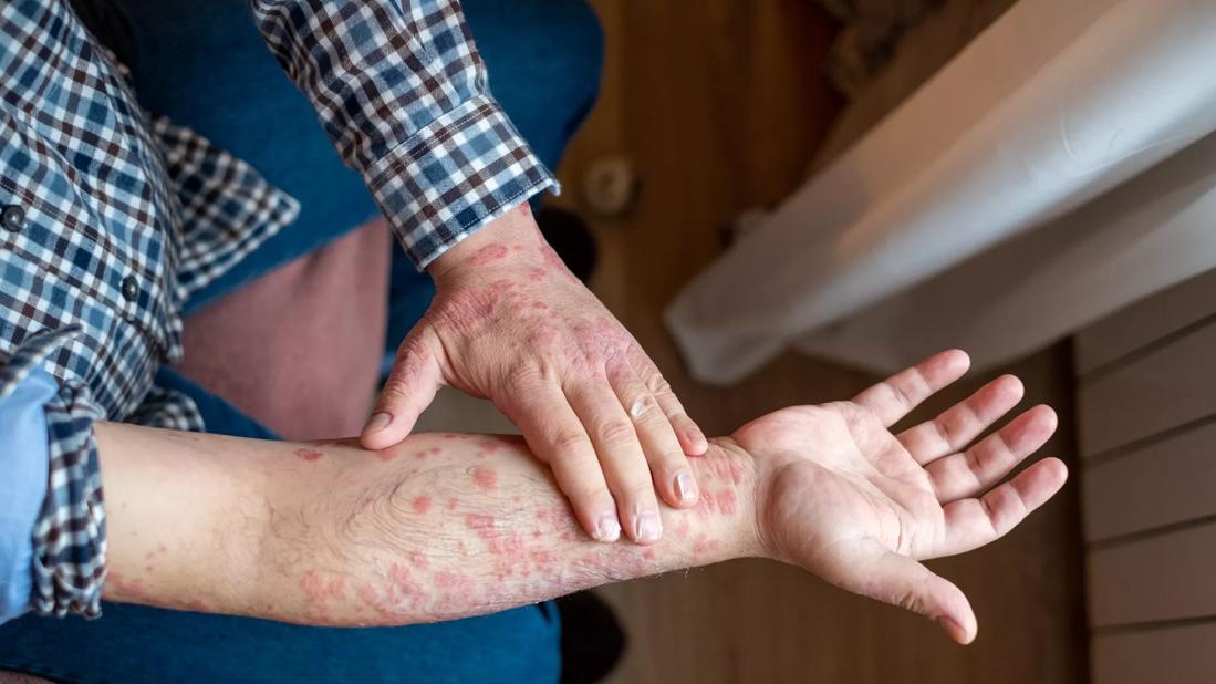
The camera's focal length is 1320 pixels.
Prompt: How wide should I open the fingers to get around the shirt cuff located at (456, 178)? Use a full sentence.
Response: To fit around the shirt cuff located at (456, 178), the fingers should spread 3.7 inches.

